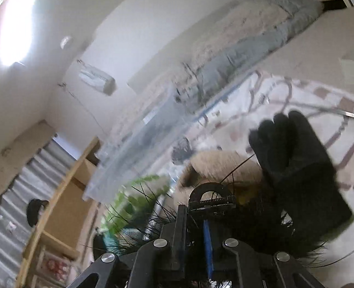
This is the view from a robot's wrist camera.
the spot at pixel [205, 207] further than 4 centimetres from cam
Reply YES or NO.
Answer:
YES
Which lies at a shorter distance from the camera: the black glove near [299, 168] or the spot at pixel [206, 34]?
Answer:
black glove near [299, 168]
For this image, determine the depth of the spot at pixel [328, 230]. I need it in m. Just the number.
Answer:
0.109
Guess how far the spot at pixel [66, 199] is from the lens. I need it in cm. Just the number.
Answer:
104.7
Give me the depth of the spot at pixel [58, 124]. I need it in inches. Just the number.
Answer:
54.4
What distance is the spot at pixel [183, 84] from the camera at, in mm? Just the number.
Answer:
873
